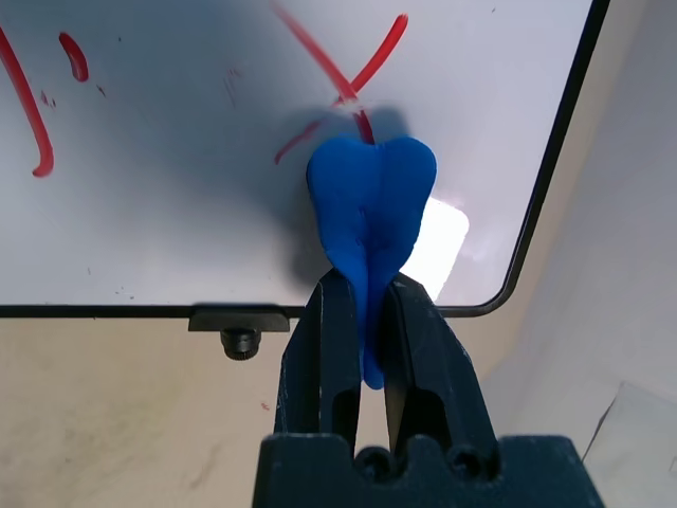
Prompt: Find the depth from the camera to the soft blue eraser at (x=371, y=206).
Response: ~4.2 inches

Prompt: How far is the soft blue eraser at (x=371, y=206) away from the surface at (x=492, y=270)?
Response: ~2.4 inches

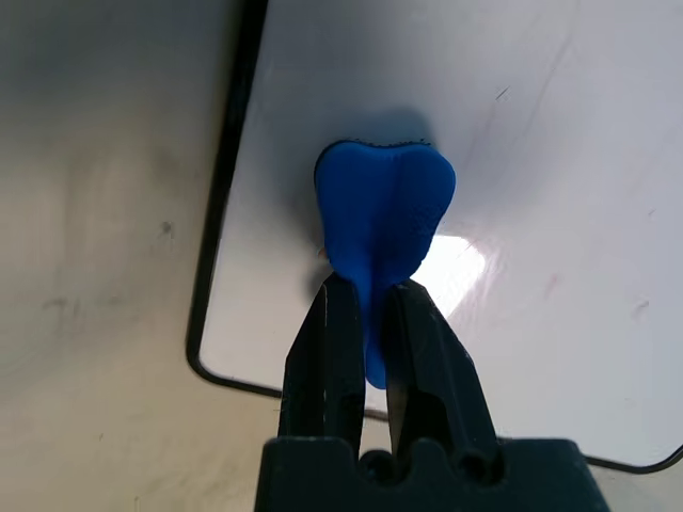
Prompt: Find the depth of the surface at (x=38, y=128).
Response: ~3.4 inches

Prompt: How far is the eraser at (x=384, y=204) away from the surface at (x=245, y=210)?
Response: ~1.8 inches

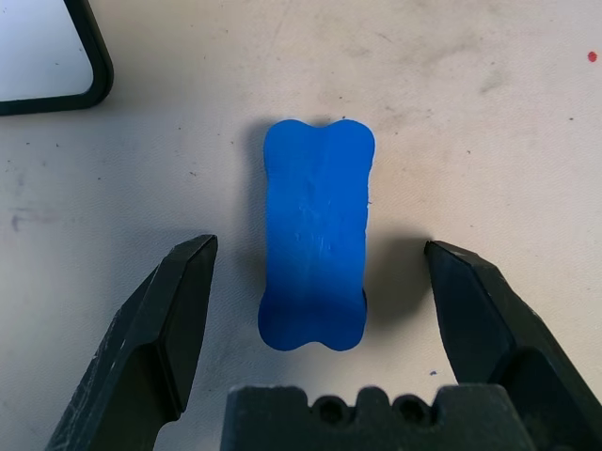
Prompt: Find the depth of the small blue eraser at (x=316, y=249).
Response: ~4.1 inches

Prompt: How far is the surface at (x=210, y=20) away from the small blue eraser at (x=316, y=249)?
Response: ~3.3 inches

